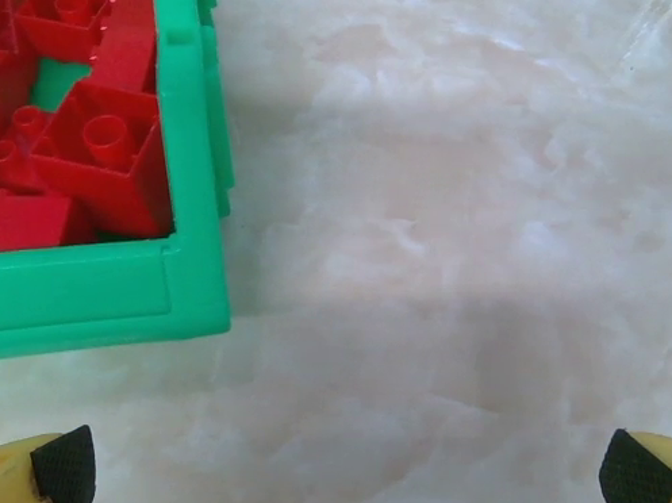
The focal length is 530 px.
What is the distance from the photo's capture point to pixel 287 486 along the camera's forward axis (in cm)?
15.3

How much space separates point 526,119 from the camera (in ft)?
0.743

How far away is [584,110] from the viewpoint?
9.08 inches

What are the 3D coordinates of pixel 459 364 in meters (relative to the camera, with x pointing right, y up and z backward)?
(0.040, -0.037, -0.172)

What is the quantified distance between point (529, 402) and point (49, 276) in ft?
0.472

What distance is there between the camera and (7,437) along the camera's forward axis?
157 mm

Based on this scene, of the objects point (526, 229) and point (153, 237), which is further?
point (526, 229)

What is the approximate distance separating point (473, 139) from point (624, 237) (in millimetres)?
69

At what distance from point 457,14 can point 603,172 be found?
10.7 cm

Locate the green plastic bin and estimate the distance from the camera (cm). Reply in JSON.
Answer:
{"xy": [73, 295], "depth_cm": 13.6}

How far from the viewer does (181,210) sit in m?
0.132

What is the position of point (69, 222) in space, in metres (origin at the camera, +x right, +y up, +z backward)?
(-0.078, 0.008, -0.157)

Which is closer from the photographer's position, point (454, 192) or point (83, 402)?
point (83, 402)

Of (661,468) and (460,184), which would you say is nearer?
(661,468)

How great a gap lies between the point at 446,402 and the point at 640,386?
65 mm

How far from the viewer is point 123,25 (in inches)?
7.60

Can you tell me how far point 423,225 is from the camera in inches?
7.81

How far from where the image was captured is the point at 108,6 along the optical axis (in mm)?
204
